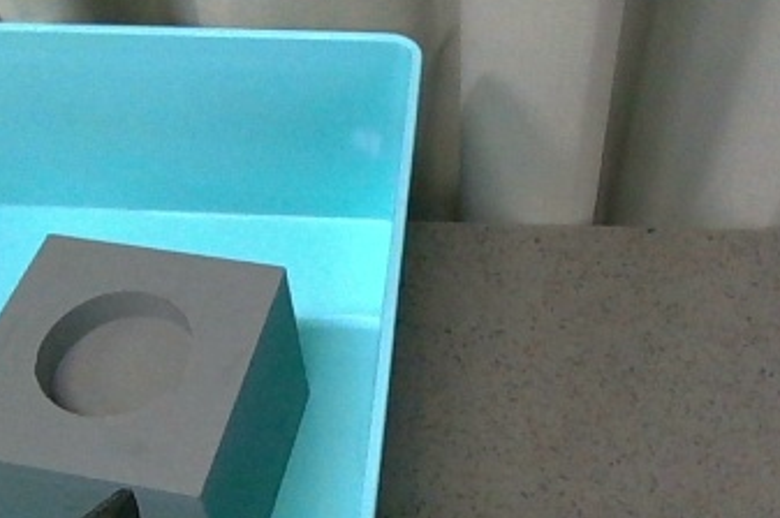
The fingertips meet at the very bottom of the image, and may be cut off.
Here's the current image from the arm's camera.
Only counting the approach direction, the round-recess cube at column 128, row 403 is forward of the fingertip plane by 165mm.
To reach the round-recess cube at column 128, row 403, the hand has to go left.
